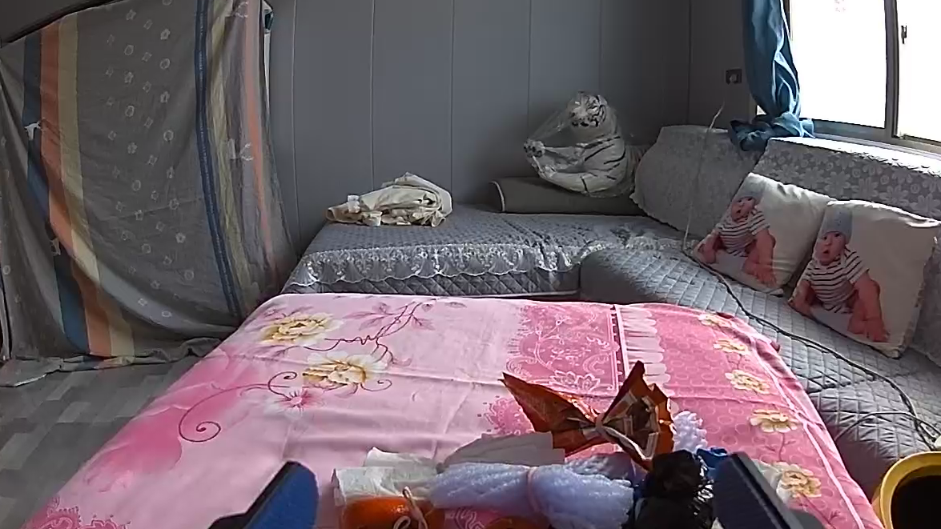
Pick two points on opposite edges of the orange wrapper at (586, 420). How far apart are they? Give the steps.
Physical size ≈ 11.2 cm
Opposite edges: (532, 425), (669, 413)
Apparent size = √((669 − 532)² + (425 − 413)²) = 138 px
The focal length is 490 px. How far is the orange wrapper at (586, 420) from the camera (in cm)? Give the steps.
Distance from the camera = focal length × physical size ÷ apparent size = 490 × 11.2 ÷ 138 = 39.8 cm
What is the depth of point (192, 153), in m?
1.58
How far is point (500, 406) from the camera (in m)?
0.47
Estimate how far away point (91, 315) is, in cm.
164.5
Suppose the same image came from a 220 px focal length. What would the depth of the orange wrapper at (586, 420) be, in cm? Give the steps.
Distance from the camera = focal length × physical size ÷ apparent size = 220 × 11.2 ÷ 138 = 17.9 cm
